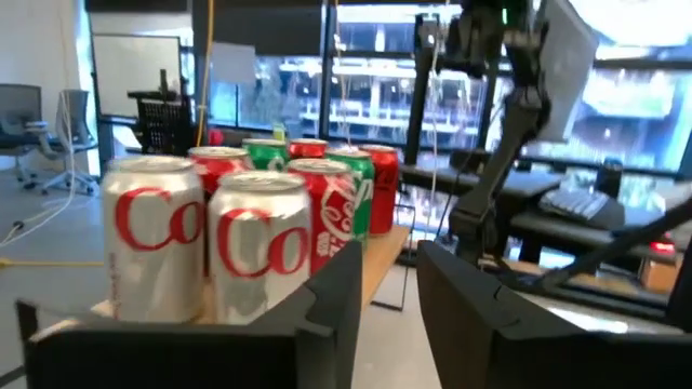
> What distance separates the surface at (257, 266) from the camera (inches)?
Its depth is about 8.1 in.
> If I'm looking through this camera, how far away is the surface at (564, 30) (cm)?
I'd estimate 95.4 cm.
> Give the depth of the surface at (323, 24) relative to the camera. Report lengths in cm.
Looks like 351.1 cm.
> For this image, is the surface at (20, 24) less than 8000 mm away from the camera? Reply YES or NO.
YES
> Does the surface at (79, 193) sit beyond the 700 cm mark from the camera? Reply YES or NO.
NO
